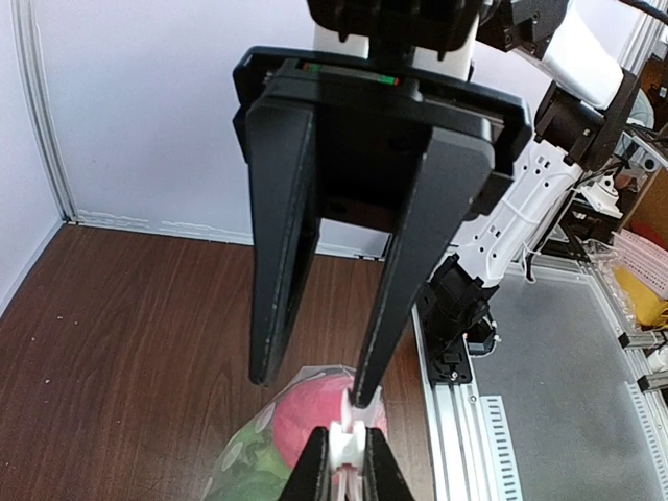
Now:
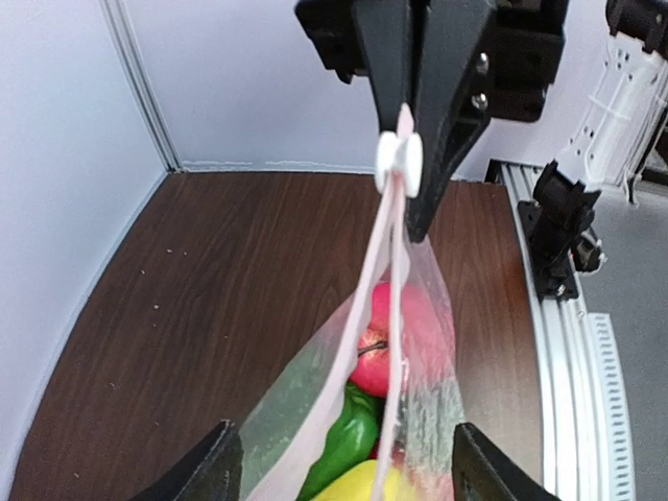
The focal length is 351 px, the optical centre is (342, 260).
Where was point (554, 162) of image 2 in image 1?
[456, 255]
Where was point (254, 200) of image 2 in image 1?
[147, 268]
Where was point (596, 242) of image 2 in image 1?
[491, 324]
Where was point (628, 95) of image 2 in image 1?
[541, 201]
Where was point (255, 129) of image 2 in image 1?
[154, 187]
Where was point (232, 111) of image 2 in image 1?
[132, 165]
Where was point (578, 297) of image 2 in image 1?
[471, 382]
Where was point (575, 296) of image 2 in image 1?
[467, 381]
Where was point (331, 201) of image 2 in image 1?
[225, 276]
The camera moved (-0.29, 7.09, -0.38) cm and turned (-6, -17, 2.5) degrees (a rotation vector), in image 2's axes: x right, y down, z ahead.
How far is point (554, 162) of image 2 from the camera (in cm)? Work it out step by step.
Same point in image 1: (456, 255)
Lens distortion: too large to triangulate
Depth ≈ 38.7 cm
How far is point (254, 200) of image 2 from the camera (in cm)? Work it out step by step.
Same point in image 1: (147, 268)
Lens distortion: too large to triangulate
Depth ≈ 61.2 cm
